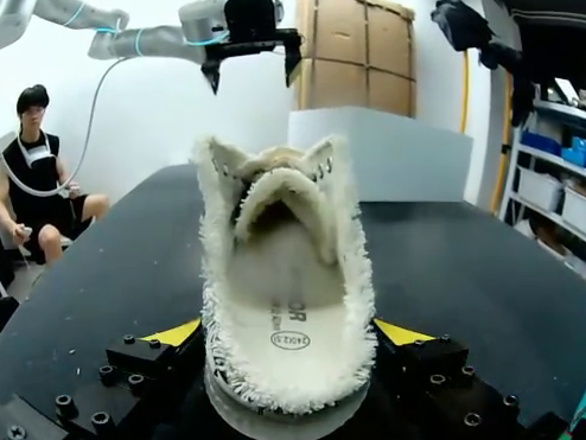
What depth would a depth sensor at the camera report for pixel column 437, row 289? Use cm. -> 17.3
What depth would a depth sensor at the camera report for pixel column 171, row 340? Use cm. -> 7.8
What depth would a depth sensor at the camera report for pixel column 266, row 384? Use cm. -> 6.6
What depth would a depth sensor at the camera report for pixel column 99, row 368? Use cm. -> 8.7
What depth would a depth sensor at the camera report for pixel column 112, row 189? Use cm. -> 137.5
What depth would a depth sensor at the camera report for pixel column 147, row 157? Use cm. -> 136.2
Can you tell how far pixel column 394, row 294 is from the camera? Use cm. -> 16.9
Based on this photo, what's the distance between pixel column 112, row 189 and pixel column 171, row 340? Use cm. -> 177.2
